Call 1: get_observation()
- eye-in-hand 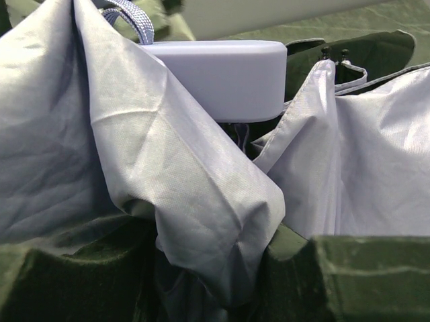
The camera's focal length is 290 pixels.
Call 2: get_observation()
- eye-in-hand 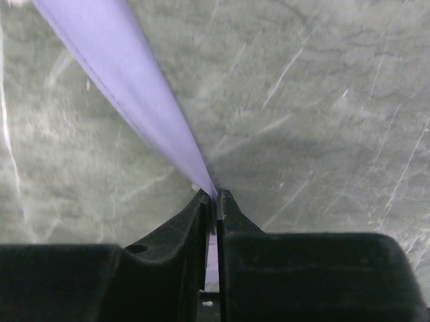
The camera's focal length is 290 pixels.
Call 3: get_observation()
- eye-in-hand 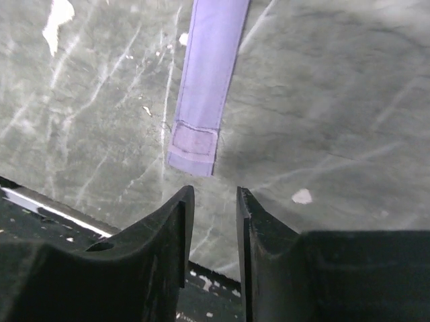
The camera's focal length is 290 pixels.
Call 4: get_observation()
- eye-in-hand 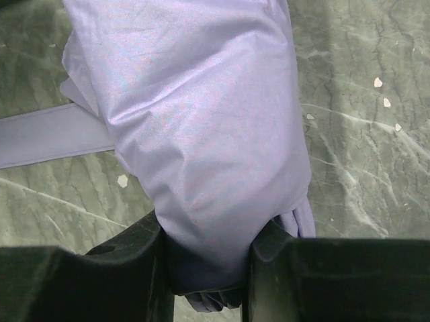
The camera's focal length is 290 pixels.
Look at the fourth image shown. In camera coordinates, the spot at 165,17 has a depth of 8.1 centimeters.
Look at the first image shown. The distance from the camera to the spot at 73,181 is 9.9 centimeters.
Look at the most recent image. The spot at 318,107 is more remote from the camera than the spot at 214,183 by 6.4 centimeters.
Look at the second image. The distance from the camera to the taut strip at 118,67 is 12.2 centimeters.
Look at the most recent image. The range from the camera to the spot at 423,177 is 14.1 centimeters.
